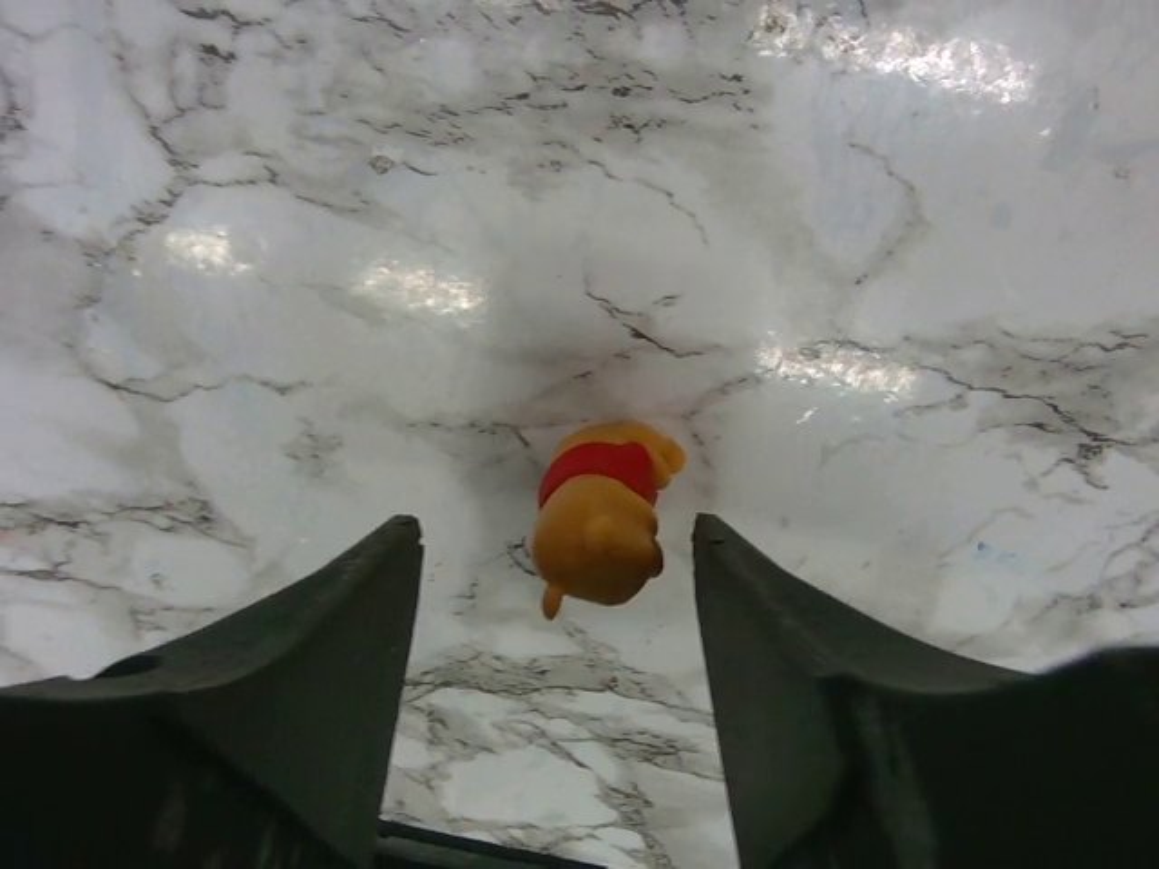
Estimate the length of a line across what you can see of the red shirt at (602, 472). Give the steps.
Physical size ≈ 2.3 cm
Opposite edges: (545, 474), (654, 472)
Size in the image = √((654 − 545)² + (474 − 472)²) = 109 px
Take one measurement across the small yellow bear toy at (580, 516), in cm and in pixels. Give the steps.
Physical size ≈ 2.3 cm
Opposite edges: (540, 508), (654, 533)
Size in the image = √((654 − 540)² + (533 − 508)²) = 117 px
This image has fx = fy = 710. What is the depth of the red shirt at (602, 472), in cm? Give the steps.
Distance = focal length × physical size / size in the image = 710 × 2.3 / 109 = 15.0 cm
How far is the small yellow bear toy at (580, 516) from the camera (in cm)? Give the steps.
Distance = focal length × physical size / size in the image = 710 × 2.3 / 117 = 14.0 cm
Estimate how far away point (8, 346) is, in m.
0.17
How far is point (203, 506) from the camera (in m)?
0.19
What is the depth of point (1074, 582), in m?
0.18
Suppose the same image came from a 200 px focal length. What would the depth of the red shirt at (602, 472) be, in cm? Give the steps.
Distance = focal length × physical size / size in the image = 200 × 2.3 / 109 = 4.2 cm
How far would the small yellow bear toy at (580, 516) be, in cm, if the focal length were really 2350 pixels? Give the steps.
Distance = focal length × physical size / size in the image = 2350 × 2.3 / 117 = 46.2 cm
